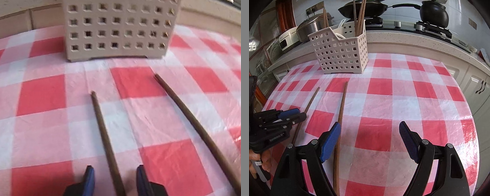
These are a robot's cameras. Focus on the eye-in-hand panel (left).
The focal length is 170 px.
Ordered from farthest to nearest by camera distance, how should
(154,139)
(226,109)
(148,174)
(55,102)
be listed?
(226,109) > (55,102) > (154,139) > (148,174)

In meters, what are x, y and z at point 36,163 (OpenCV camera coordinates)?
(-0.071, 0.052, 0.125)

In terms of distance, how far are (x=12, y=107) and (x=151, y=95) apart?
0.157 m

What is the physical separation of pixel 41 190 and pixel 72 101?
9.5 centimetres

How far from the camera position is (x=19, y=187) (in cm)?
10.8

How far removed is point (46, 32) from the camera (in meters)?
0.298

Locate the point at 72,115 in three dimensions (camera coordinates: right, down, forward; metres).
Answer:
(-0.047, 0.016, 0.164)

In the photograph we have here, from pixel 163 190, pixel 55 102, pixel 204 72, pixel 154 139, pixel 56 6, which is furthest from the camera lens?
pixel 56 6

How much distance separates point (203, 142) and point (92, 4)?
7.42 inches

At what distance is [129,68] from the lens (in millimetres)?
227

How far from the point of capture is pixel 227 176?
0.428 ft

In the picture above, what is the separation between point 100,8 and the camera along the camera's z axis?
18.3cm

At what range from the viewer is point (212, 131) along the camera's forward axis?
0.167 meters

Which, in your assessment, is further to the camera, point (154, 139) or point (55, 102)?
point (55, 102)

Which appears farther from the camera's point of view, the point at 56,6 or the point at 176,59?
the point at 56,6

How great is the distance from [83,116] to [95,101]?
2.2 cm

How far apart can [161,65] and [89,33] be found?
11.0 cm

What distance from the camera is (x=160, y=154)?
0.467 ft

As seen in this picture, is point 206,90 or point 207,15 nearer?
point 206,90

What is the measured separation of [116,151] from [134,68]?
0.125 meters

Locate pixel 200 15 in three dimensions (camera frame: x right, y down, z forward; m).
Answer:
(0.195, -0.212, 0.366)

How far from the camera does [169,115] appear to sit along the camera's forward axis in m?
0.176

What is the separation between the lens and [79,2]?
6.70 inches
